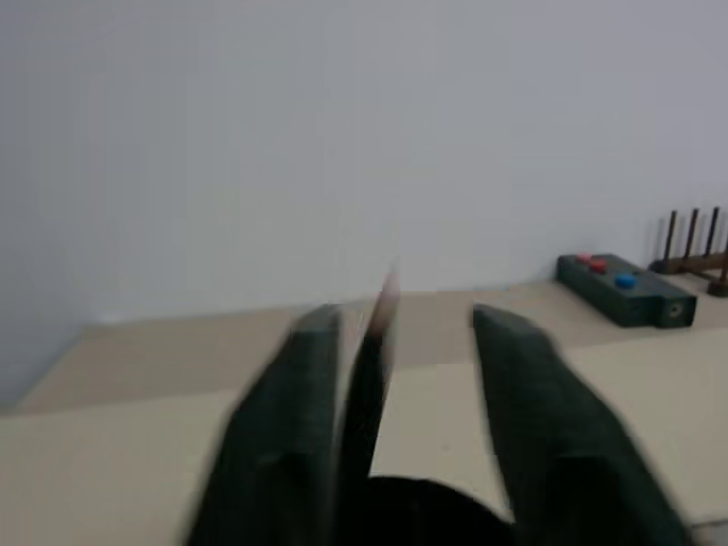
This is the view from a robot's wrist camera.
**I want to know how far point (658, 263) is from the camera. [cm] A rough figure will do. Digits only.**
71

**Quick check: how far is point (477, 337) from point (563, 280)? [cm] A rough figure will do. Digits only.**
62

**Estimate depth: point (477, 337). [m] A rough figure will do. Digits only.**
0.09

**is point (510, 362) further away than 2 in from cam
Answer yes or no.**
Yes

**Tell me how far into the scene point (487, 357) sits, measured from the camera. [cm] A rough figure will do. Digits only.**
8

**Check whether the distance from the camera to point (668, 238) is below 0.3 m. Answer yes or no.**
No

